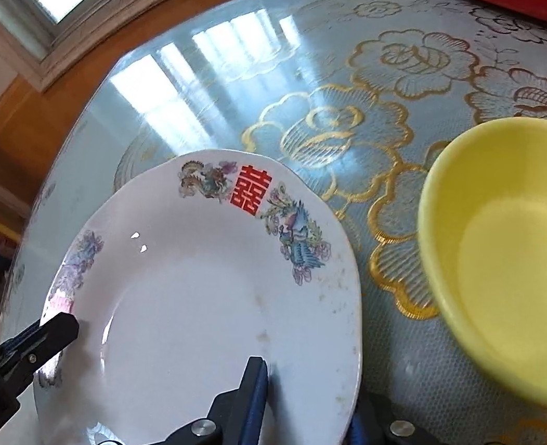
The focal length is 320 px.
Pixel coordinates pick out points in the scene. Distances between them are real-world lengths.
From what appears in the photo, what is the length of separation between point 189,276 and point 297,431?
9.7 cm

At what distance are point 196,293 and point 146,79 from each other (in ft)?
1.209

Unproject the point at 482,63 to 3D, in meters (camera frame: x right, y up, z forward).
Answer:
(0.152, 0.131, 0.184)

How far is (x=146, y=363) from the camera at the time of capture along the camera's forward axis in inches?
5.58

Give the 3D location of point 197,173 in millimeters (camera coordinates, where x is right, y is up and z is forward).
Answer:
(-38, 25, 156)

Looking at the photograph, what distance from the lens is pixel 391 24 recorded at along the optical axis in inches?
9.84

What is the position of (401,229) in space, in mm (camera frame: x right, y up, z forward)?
(59, -2, 141)

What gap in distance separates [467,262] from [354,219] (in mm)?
59

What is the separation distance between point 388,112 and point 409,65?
0.061m

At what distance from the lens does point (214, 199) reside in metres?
0.152

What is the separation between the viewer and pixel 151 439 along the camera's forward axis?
0.383 ft

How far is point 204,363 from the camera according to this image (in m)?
0.131

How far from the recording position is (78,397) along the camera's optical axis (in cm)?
13.6

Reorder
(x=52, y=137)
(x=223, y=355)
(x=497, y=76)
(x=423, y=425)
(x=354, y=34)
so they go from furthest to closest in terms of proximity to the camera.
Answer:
(x=52, y=137) > (x=354, y=34) > (x=497, y=76) > (x=223, y=355) > (x=423, y=425)

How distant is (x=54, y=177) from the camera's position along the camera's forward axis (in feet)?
1.225

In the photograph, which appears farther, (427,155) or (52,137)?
(52,137)

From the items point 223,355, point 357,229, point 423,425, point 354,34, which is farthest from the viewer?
point 354,34

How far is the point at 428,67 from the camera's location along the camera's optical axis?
0.198 m

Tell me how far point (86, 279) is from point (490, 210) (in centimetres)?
21.8

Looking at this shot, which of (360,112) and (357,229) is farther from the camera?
(360,112)

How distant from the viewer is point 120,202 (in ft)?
0.562

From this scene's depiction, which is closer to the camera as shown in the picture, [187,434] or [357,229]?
[187,434]

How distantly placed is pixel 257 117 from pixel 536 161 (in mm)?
183
